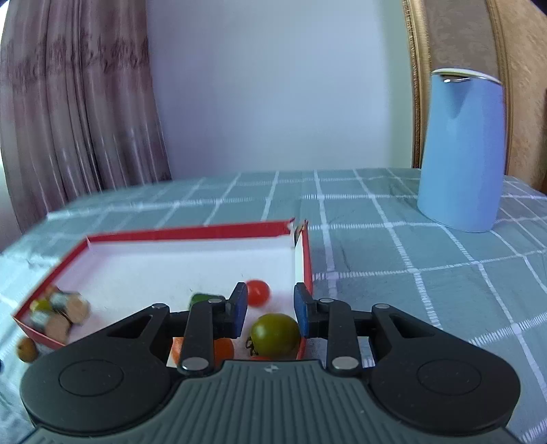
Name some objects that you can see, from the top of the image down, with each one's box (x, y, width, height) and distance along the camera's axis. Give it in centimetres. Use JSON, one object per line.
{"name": "blue pitcher", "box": [417, 68, 89, 164], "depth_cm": 28.0}
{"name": "white tray with red rim", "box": [13, 220, 299, 139], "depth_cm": 27.9}
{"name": "red cherry tomato", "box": [246, 280, 24, 27], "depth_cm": 21.5}
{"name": "brown cork", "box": [65, 295, 25, 29], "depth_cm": 19.9}
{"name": "green tomato", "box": [250, 313, 50, 46], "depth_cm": 16.1}

